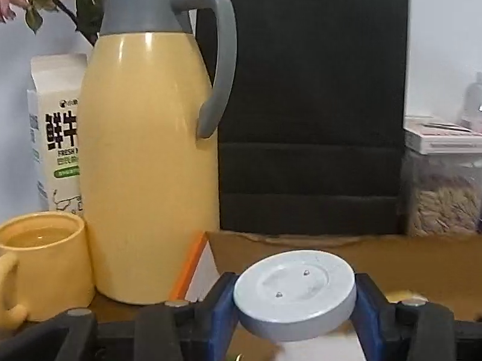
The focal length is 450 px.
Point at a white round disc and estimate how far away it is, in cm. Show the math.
Pixel: (295, 293)
Endpoints: (235, 305), (355, 286)
Apparent size = sqrt((355 - 235)**2 + (305 - 286)**2) = 121 px
Actual size ~ 3.5 cm
Distance = focal length * actual size / apparent size = 450 * 3.5 / 121 = 13.0 cm
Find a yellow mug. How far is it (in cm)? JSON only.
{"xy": [35, 265], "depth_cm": 33.7}
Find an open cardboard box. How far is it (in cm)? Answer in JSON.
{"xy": [420, 262], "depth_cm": 41.7}
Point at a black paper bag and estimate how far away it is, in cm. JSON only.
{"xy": [312, 103], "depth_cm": 52.8}
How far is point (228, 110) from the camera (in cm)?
52.3
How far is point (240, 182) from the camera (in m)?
0.540
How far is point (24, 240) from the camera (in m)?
0.389
